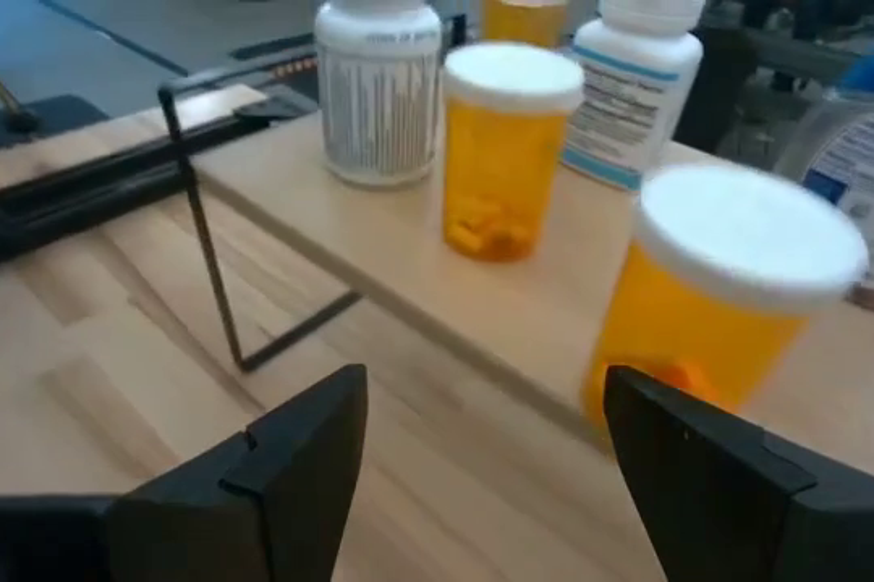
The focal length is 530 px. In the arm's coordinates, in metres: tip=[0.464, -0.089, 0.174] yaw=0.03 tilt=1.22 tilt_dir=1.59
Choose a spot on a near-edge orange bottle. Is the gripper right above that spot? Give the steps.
Near-edge orange bottle: at (746, 256)
Going straight down, the gripper lands: below the picture
Error right in the picture ≈ 0.047 m
Error up in the picture ≈ 0.011 m
Picture right, in the arm's axes = (cos(yaw), sin(yaw)) = (cos(0.03), sin(0.03)) = (1.000, 0.030)
Picture up, in the arm's axes = (-sin(yaw), cos(yaw)) = (-0.030, 1.000)
Move = error right * picture right + error up * picture up = 0.047 * (1.000, 0.030) + 0.011 * (-0.030, 1.000) = (0.047, 0.012) m
New position = tip + move = (0.464, -0.089) + (0.047, 0.012) = (0.511, -0.077) m
Distance to move = sqrt(0.047^2 + 0.012^2) = 0.049 m
Lined up (within 0.02 m)? 0.049 >= 0.02, so no
